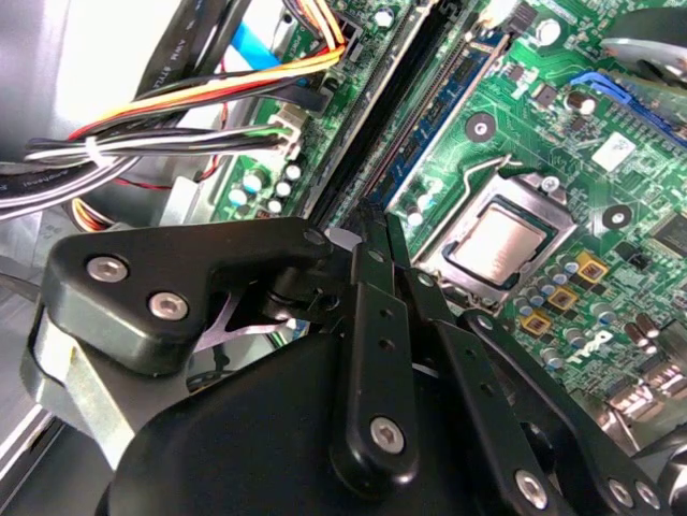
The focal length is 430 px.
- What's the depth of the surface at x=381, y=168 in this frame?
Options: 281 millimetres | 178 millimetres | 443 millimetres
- 178 millimetres
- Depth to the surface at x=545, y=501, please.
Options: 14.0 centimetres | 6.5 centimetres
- 6.5 centimetres
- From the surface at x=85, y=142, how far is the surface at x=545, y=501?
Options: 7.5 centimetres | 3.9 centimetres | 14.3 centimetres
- 14.3 centimetres
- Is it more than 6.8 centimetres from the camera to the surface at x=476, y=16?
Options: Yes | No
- Yes
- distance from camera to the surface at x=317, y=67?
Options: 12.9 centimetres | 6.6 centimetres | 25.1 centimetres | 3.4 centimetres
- 12.9 centimetres
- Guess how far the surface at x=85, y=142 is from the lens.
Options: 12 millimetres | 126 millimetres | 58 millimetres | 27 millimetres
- 126 millimetres
